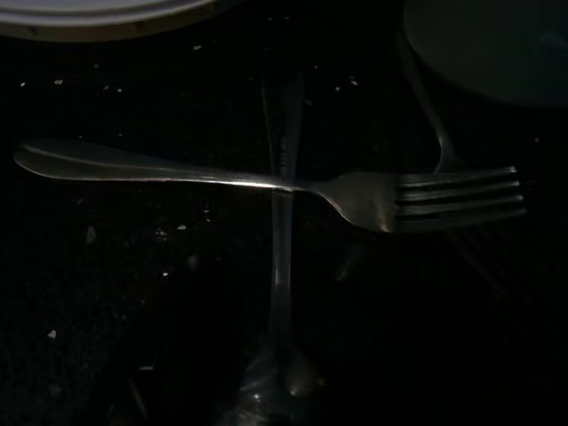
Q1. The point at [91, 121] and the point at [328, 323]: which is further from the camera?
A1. That's the point at [91, 121].

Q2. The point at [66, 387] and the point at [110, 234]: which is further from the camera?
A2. That's the point at [110, 234].

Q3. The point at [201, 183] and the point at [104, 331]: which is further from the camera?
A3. That's the point at [201, 183].

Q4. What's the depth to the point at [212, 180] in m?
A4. The point at [212, 180] sits about 0.134 m away.

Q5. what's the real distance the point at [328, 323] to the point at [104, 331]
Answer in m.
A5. approx 0.068 m

